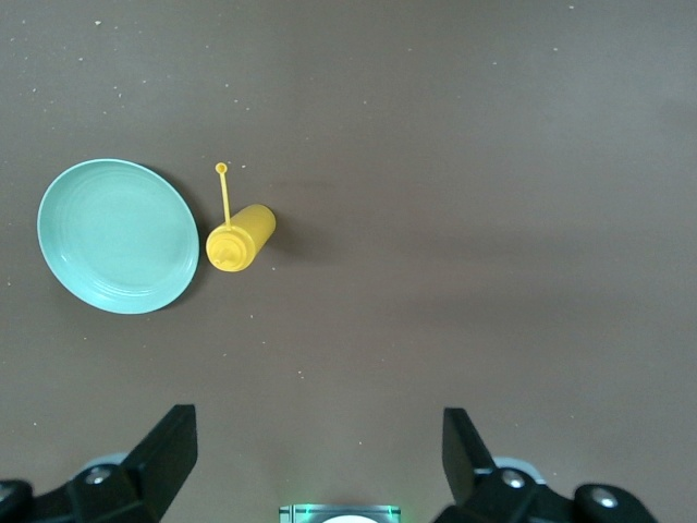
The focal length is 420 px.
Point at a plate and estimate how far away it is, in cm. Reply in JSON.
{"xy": [117, 229], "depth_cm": 53.8}
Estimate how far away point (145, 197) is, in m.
0.526
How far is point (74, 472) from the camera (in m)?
0.646
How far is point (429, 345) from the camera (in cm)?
59.9
